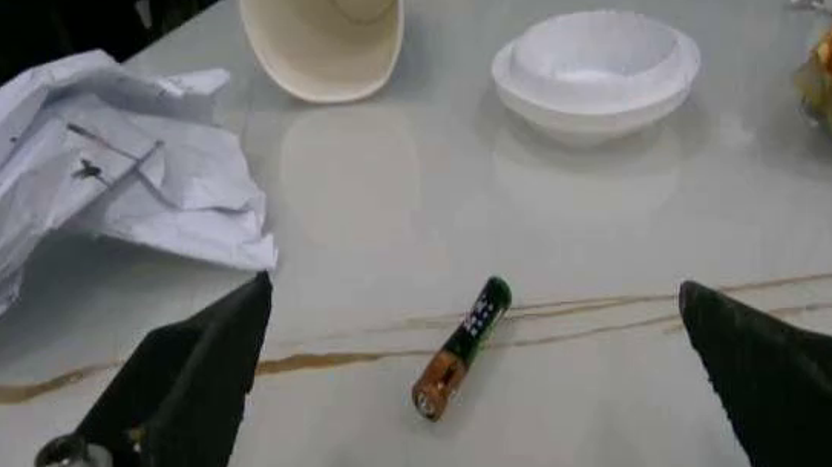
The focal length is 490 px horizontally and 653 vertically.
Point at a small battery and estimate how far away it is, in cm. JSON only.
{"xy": [460, 349], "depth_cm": 14.8}
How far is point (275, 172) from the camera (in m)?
0.25
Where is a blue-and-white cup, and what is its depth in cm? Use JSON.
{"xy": [327, 0], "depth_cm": 28.0}
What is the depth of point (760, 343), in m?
0.09
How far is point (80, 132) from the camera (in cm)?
17.6
